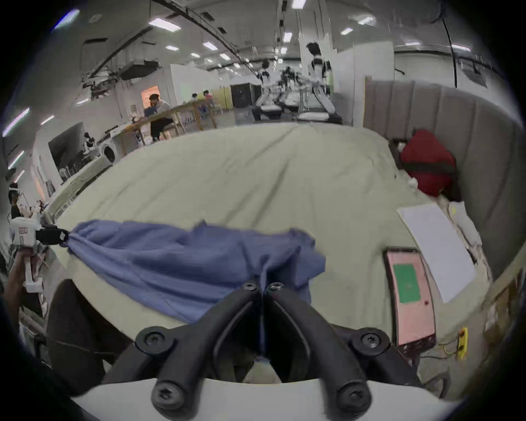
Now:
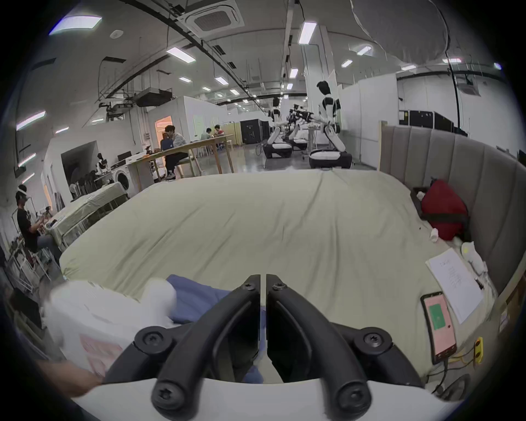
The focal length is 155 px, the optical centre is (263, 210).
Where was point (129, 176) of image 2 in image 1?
[115, 148]
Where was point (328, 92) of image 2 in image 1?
[318, 53]
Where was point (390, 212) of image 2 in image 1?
[360, 157]
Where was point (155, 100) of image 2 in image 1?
[140, 72]
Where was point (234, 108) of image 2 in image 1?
[225, 73]
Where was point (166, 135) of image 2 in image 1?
[151, 104]
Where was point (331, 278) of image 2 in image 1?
[259, 210]
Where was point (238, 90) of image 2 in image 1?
[229, 55]
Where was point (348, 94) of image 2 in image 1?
[343, 58]
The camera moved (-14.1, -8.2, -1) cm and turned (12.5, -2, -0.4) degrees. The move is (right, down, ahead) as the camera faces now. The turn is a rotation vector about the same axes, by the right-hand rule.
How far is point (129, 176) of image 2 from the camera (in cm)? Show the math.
In image 1: (115, 148)
Lens distortion: too large to triangulate
Depth by eye ≈ 199.6 cm
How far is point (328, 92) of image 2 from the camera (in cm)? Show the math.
In image 1: (318, 53)
Lens distortion: too large to triangulate
Depth by eye ≈ 182.3 cm
